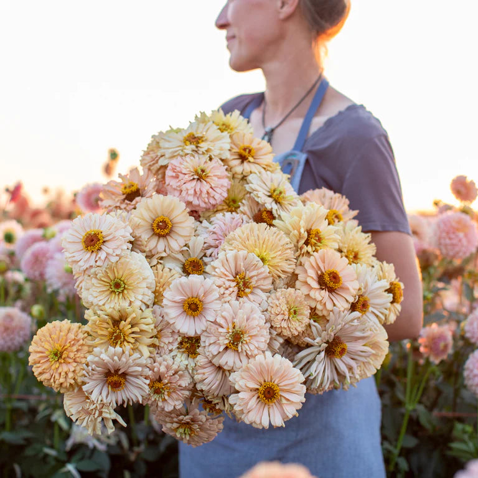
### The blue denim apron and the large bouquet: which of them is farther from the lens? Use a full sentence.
Of the blue denim apron and the large bouquet, the one farther from the camera is the blue denim apron.

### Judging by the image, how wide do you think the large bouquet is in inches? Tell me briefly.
The large bouquet is roughly 17.9 inches across.

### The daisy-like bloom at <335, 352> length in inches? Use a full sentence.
Tip to tip, the daisy-like bloom at <335, 352> measures about 4.7 inches.

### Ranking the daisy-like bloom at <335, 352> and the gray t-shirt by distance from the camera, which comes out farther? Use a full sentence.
Between the gray t-shirt and the daisy-like bloom at <335, 352>, the one that lies farther from the camera is the gray t-shirt.

